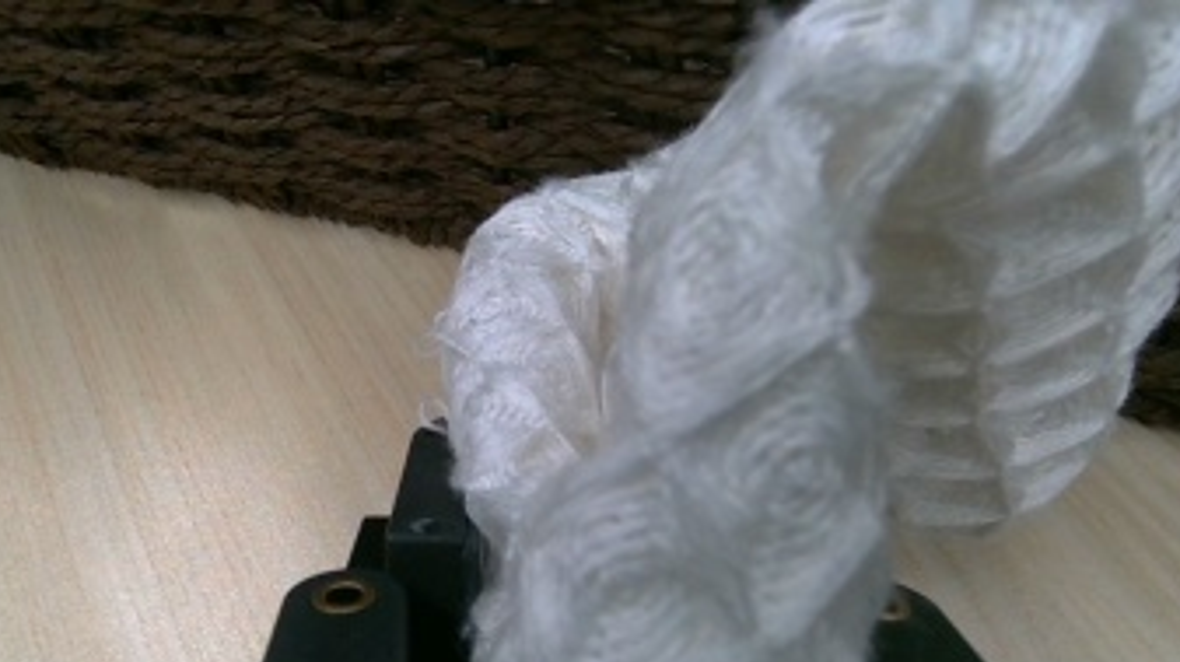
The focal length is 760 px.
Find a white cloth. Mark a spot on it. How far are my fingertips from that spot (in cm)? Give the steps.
Where the fingertips would meet: pixel (549, 464), depth ≈ 11.2 cm
White cloth: pixel (726, 404), depth ≈ 5.6 cm
Ahead = object depth − fingertip depth = 5.6 − 11.2 = -5.6 cm
Right of the fingertips ≈ 0.8 cm
Down from the fingertips ≈ -0.8 cm
Total distance = √(ahead² + right² + down²) = √((-5.6)² + 0.8² + (-0.8)²) = 5.7 cm
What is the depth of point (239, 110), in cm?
12.9
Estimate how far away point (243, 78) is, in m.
0.124
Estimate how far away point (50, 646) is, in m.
0.121
